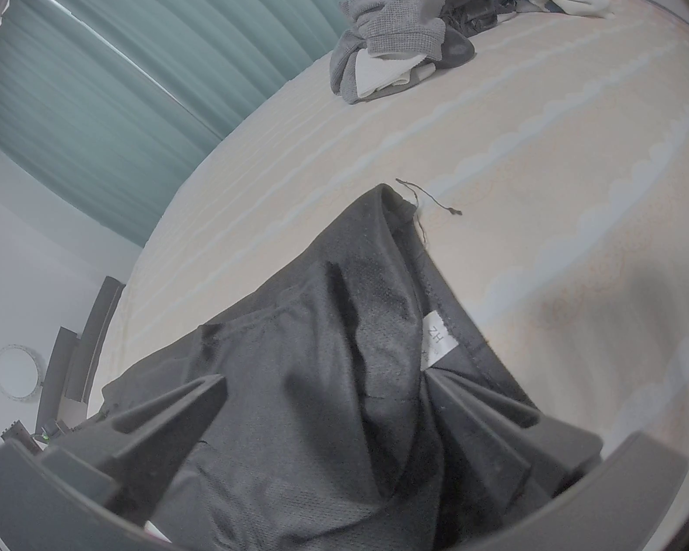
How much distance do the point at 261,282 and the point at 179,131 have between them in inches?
67.19

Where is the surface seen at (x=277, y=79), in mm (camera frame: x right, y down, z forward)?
(-373, -1163, 1031)

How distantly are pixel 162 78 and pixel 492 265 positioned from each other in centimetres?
181.1

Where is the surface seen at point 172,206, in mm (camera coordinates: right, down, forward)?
(-847, -340, 903)

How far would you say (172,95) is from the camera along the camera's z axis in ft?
3.001

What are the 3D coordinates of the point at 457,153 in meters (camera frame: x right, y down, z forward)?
(0.080, -0.082, 0.136)

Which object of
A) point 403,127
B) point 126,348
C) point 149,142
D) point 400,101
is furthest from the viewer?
point 149,142

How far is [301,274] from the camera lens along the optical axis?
14.1 centimetres

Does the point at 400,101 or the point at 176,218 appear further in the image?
the point at 176,218

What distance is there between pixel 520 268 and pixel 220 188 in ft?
1.722

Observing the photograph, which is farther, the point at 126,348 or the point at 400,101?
the point at 126,348

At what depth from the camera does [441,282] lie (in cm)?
10.9

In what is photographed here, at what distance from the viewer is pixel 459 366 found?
89 mm

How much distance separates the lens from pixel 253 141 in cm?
49.0

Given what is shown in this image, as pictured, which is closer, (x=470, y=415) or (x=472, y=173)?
(x=470, y=415)

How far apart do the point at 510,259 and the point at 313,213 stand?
0.148m

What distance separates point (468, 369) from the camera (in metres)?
0.086

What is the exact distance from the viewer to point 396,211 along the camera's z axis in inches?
4.83

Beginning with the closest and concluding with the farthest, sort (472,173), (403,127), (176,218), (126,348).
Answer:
(472,173) < (403,127) < (126,348) < (176,218)

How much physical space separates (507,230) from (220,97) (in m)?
1.651

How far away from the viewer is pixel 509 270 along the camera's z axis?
9.4cm

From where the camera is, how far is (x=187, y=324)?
23.3 centimetres

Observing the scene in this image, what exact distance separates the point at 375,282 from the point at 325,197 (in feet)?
0.380
